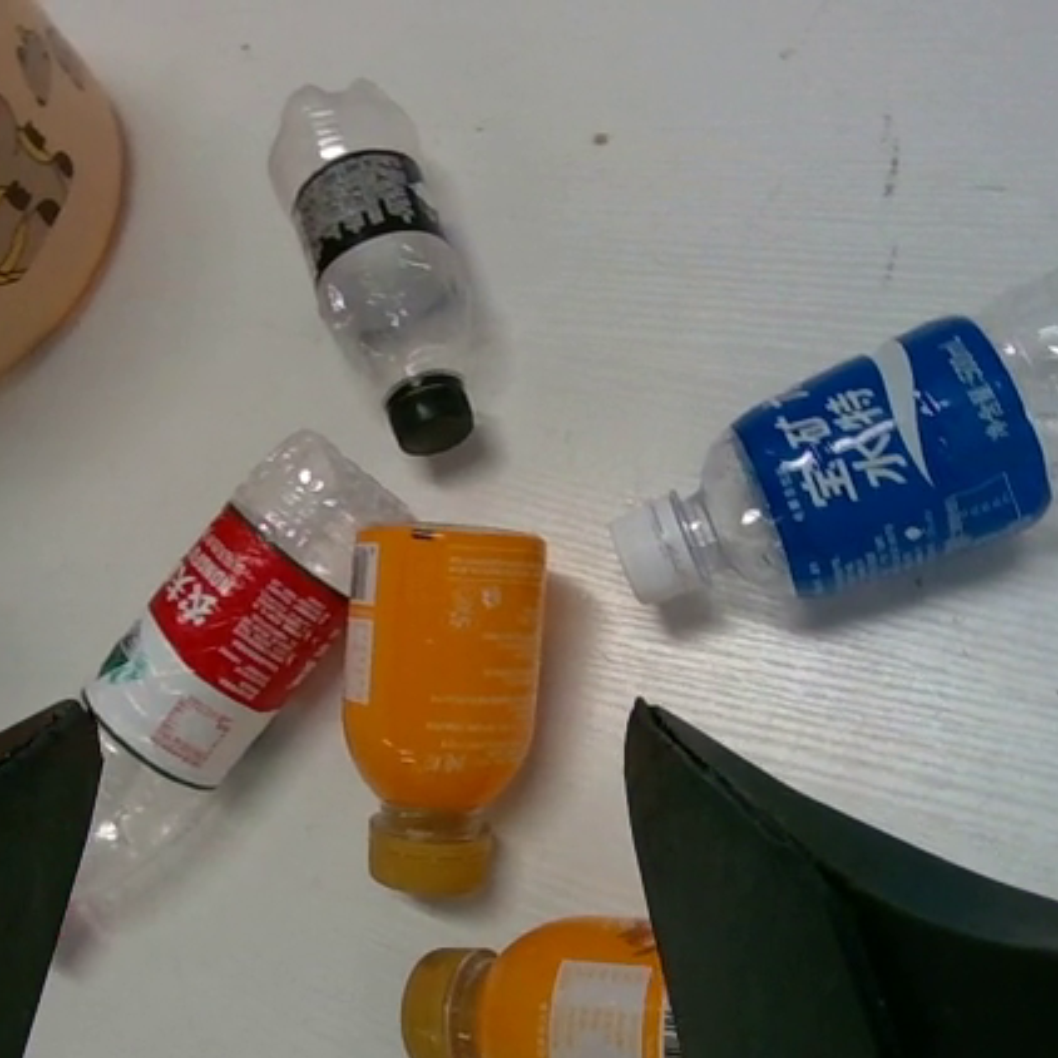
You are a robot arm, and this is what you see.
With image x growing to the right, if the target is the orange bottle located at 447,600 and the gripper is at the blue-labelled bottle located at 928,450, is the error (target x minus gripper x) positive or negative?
negative
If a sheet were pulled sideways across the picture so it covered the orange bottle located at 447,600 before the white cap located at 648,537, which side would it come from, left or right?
left
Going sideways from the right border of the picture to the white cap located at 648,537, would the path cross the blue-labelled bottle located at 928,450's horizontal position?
yes
